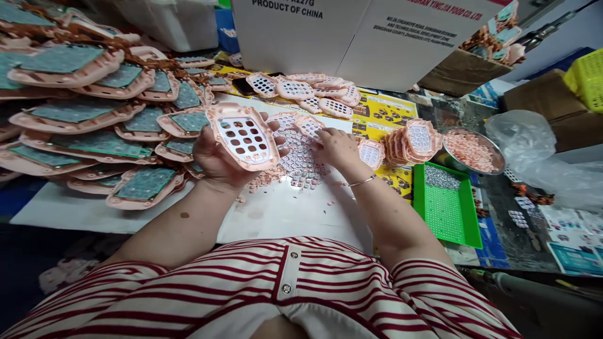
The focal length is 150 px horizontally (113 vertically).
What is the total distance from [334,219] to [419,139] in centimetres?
30.9

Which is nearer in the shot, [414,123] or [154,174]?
[154,174]

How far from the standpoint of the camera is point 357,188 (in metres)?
0.274

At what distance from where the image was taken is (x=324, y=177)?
0.352 metres

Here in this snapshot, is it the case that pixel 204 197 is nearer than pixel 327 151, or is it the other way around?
pixel 204 197

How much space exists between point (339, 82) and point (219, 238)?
569 mm

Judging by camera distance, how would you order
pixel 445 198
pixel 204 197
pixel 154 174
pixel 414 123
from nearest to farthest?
pixel 204 197
pixel 154 174
pixel 414 123
pixel 445 198

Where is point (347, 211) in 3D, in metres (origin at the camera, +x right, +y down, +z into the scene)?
(0.092, 0.122, 0.333)

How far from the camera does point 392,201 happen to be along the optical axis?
0.242 m

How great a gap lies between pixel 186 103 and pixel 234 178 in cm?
21.8

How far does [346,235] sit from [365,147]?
0.275 metres

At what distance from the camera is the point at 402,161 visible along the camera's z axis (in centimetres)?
40.2

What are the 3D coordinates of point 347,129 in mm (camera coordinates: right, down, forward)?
(122, -154, 440)

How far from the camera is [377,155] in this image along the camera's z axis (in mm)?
386

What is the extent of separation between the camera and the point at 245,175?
233 mm

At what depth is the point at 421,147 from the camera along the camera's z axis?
1.138 ft

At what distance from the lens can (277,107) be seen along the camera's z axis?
0.410 metres

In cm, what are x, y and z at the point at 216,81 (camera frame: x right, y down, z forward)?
(-21.5, -28.2, 36.8)

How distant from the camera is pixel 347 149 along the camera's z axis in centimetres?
29.2

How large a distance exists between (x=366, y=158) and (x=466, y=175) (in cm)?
30.8

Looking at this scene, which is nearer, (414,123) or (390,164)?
(414,123)

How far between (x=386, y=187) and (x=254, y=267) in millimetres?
242

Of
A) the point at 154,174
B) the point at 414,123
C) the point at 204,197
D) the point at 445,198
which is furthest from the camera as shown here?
the point at 445,198
